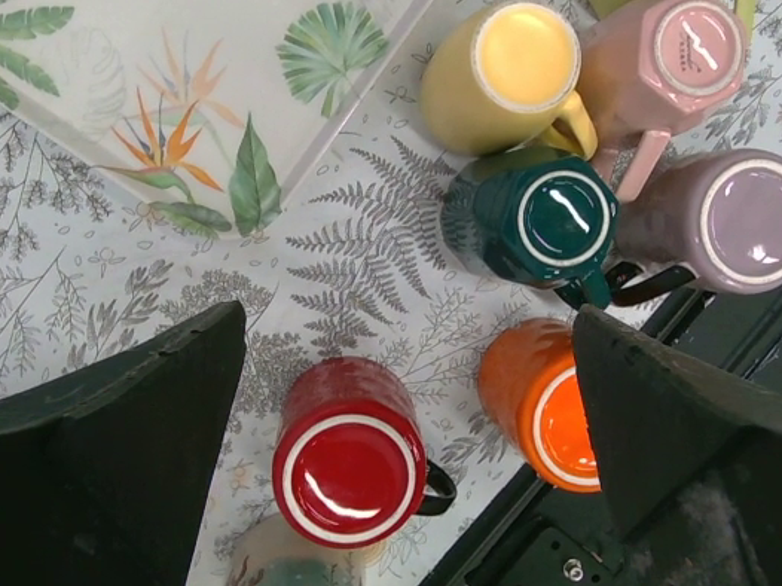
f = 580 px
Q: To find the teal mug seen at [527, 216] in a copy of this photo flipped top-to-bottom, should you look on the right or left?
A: Right.
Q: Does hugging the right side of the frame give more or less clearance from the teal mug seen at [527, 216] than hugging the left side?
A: Less.
